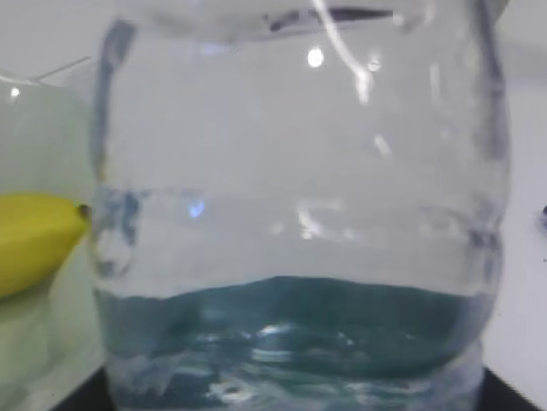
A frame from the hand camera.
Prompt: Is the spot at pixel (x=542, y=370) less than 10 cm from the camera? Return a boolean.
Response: False

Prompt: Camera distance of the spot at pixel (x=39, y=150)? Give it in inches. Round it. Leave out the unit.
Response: 10

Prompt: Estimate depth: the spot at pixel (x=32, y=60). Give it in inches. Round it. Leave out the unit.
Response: 16

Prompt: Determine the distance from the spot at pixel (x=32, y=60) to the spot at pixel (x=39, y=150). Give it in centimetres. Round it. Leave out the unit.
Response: 18

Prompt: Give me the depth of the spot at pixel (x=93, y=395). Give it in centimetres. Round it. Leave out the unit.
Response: 9

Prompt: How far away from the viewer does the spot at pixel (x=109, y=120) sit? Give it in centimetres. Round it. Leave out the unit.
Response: 33

